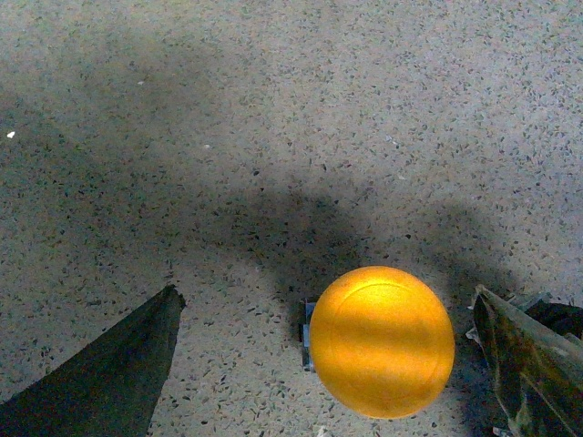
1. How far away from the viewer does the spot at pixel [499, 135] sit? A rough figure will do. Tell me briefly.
Maybe 0.19m.
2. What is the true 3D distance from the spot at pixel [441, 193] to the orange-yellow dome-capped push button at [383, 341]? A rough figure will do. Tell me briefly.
0.12m
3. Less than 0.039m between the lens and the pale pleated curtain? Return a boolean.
I can't tell, because I don't see any pale pleated curtain.
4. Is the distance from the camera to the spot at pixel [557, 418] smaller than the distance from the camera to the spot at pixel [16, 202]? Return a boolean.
true
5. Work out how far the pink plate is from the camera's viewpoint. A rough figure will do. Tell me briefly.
I can't find the pink plate in this picture.
